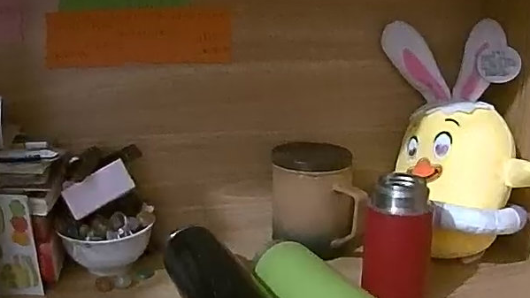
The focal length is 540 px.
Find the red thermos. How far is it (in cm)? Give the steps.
Pixel: (397, 246)
Endpoints: (363, 243), (430, 248)
Apparent size = √((430 − 363)² + (248 − 243)²) = 67 px
Real size ≈ 5.9 cm
Depth = focal length × real size ÷ apparent size = 540 × 5.9 ÷ 67 = 47.6 cm
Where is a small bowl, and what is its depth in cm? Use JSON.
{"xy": [105, 237], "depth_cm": 51.8}
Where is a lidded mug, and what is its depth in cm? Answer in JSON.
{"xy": [313, 193], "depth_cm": 57.4}
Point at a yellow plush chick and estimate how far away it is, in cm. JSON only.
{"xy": [464, 175], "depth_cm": 54.9}
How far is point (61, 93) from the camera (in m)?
0.567
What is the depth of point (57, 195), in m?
0.522
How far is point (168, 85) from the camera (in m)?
0.597
